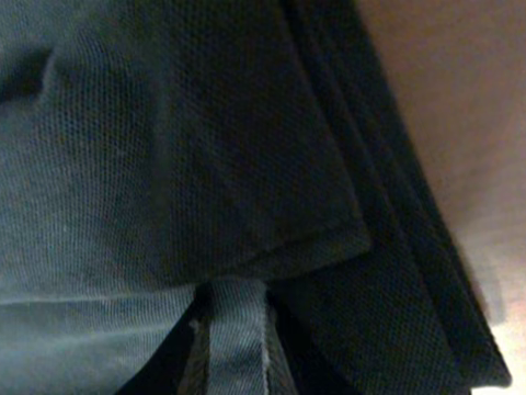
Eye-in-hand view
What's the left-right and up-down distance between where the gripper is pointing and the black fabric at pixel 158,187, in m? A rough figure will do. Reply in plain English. About 0.02 m to the left and 0.04 m up.
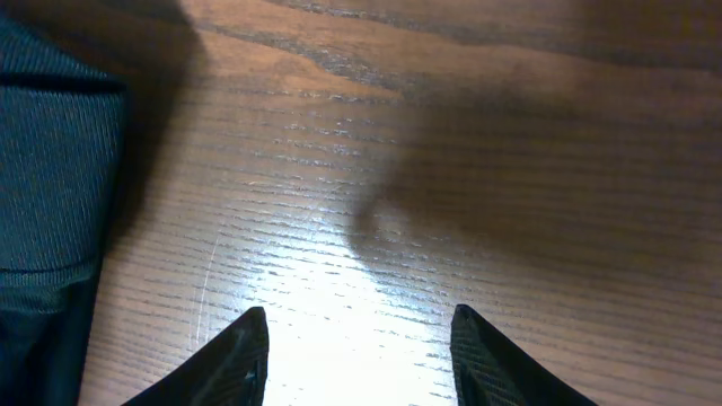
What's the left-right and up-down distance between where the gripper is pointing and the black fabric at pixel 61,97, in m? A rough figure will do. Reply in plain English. About 0.09 m to the left and 0.05 m up.
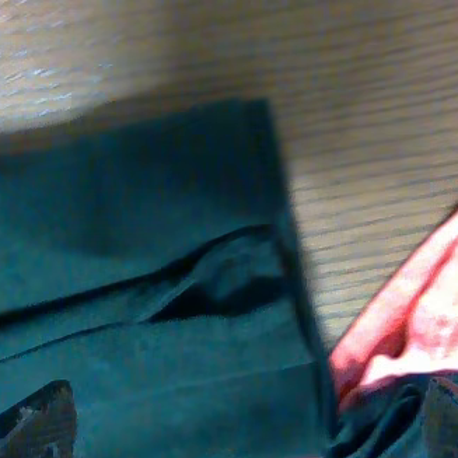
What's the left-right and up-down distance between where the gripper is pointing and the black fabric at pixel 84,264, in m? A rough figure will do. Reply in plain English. About 0.05 m to the left and 0.00 m up.
